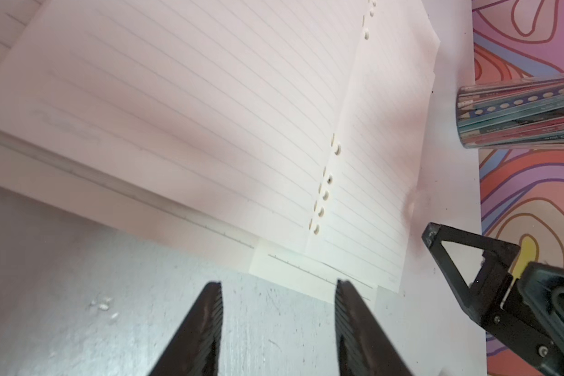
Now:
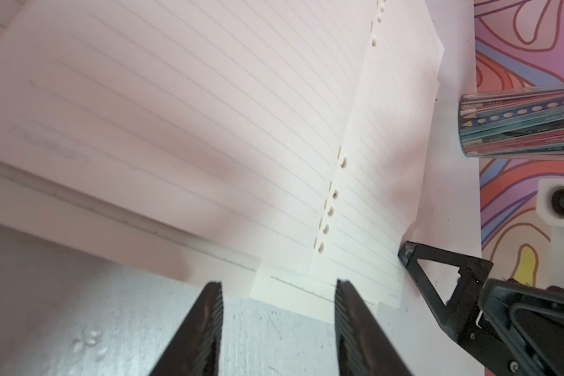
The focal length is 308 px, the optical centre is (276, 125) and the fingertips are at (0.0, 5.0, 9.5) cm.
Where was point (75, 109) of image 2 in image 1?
[88, 95]
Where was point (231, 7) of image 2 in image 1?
[227, 5]
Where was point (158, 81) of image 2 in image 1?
[161, 72]
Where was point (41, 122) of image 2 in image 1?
[59, 107]
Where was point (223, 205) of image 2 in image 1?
[222, 185]
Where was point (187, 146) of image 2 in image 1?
[188, 130]
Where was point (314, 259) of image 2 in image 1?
[310, 239]
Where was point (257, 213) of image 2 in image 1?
[254, 193]
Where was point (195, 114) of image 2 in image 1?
[195, 101]
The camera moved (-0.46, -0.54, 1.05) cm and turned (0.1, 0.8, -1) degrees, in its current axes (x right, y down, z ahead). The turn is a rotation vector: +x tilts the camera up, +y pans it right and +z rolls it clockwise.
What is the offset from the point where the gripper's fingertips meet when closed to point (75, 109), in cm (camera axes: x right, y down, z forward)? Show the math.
In image 1: (88, 95)
Lens distortion: small, but non-square pixels can throw off triangulation
Depth by eye ≈ 9.3 cm
Right of the camera = (x − centre x) × depth / focal length = (75 − 276) × 9.3 / 308 = -6.1 cm
Down from the camera = (y − centre y) × depth / focal length = (109 − 125) × 9.3 / 308 = -0.5 cm
Offset = (right, down, depth) − fingertips = (-6.1, -0.5, 9.3) − (0.0, 5.0, 9.5) = (-6.1, -5.5, -0.2) cm
Is that point where the fingertips would close? no
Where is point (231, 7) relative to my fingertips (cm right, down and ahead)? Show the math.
In image 1: (227, 5)
Lens distortion: small
Without the rotation = (227, 5) rotated by (-0.1, -0.8, 1) degrees = (225, 4)
Shift in x = 225 − 231 = -6 px, too small to triangulate
Depth by eye ≈ 12.8 cm
Right of the camera ≈ -1.9 cm
Down from the camera ≈ -4.6 cm
Offset = (right, down, depth) − fingertips = (-1.9, -4.6, 12.8) − (0.0, 5.0, 9.5) = (-1.9, -9.6, 3.3) cm
Is that point where the fingertips would close? no
